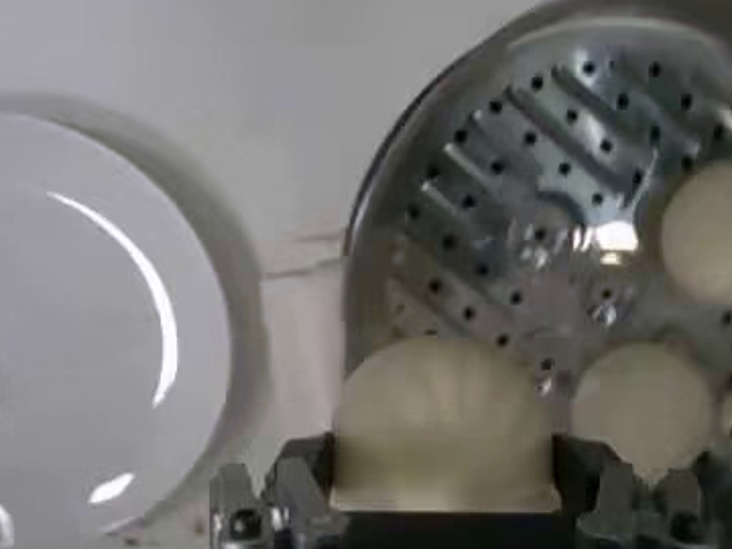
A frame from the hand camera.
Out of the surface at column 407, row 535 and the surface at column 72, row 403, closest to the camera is the surface at column 407, row 535.
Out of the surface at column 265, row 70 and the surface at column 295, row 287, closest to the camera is the surface at column 295, row 287.
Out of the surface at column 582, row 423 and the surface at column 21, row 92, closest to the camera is the surface at column 582, row 423.
